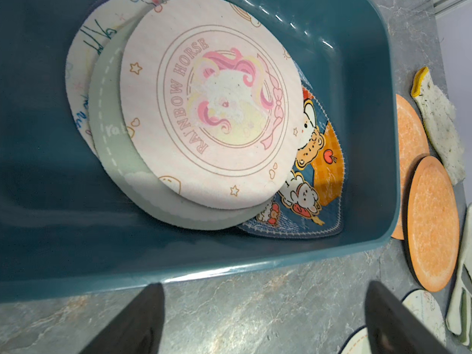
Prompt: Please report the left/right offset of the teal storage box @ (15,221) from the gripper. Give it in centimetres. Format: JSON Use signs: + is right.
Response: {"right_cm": -14.7}

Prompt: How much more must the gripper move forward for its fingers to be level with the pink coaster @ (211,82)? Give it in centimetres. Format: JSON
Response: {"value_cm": 15.6}

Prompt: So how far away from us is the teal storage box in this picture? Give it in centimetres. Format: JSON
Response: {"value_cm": 15.4}

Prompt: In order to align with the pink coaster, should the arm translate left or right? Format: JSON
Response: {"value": "left"}

